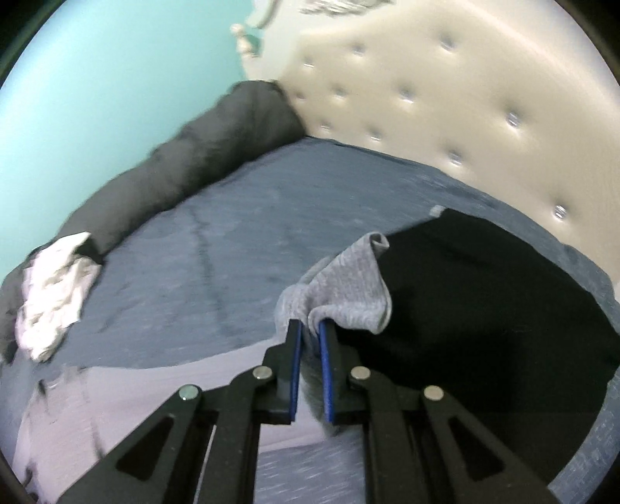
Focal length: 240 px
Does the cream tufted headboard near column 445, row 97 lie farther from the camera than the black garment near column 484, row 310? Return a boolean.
true
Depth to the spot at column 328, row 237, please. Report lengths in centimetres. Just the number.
34.4
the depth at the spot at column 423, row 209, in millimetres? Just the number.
316
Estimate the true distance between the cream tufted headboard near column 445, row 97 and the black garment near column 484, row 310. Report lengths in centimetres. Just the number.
32.0
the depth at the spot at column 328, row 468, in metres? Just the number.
0.147
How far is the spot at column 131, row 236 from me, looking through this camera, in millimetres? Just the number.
586
